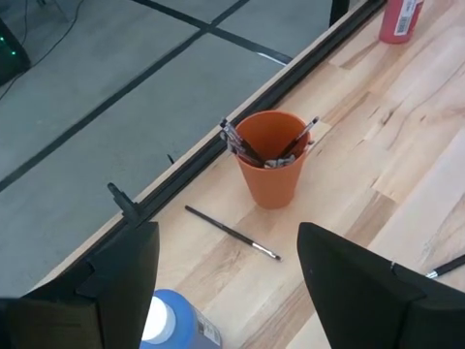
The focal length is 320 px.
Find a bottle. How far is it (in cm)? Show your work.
Location: (401, 15)
Opposite edges: (384, 17), (415, 24)
Size in the image = sqrt((415 - 384)**2 + (24 - 17)**2) = 32 px
Actual size ~ 4.8 cm
Distance = focal length * actual size / size in the image = 320 * 4.8 / 32 = 48.0 cm
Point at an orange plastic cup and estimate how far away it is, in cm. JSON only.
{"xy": [272, 127], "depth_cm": 36.1}
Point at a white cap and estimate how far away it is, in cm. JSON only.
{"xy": [160, 325], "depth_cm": 19.6}
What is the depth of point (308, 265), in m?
0.10
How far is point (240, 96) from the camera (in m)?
1.78
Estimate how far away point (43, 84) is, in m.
2.26
